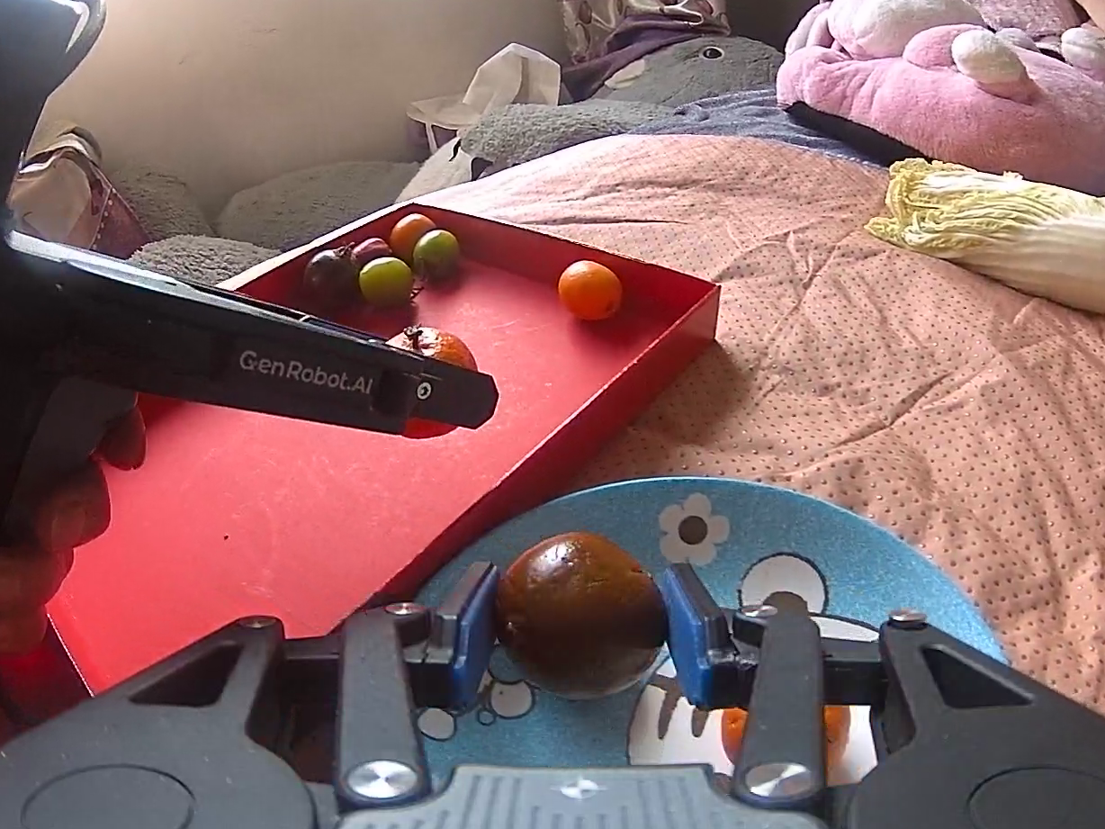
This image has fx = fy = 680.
The breadth of the dark brown fruit is about 3.1 cm.
The distance between the lens and the blue cartoon plate is 22.9 cm.
